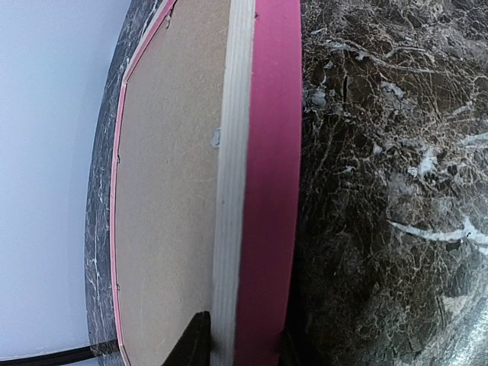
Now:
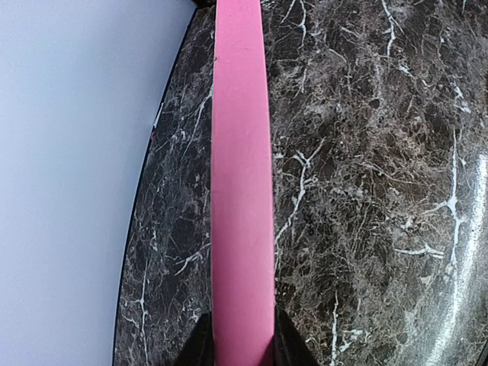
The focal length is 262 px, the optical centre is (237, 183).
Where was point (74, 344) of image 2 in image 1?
[43, 303]
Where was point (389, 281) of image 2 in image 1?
[372, 293]
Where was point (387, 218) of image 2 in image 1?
[377, 149]
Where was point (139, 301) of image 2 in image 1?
[93, 261]
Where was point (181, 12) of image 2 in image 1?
out of view
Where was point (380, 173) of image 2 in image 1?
[362, 56]
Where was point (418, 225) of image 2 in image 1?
[451, 170]
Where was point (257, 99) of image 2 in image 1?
moved
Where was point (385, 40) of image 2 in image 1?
out of view
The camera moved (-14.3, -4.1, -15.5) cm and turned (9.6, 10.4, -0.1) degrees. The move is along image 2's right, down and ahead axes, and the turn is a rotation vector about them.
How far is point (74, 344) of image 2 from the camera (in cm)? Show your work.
In image 1: (43, 303)
Lens distortion: too large to triangulate
Depth by eye ≈ 48.4 cm
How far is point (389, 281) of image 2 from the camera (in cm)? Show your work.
In image 1: (372, 293)
Lens distortion: too large to triangulate
Depth by eye ≈ 28.6 cm
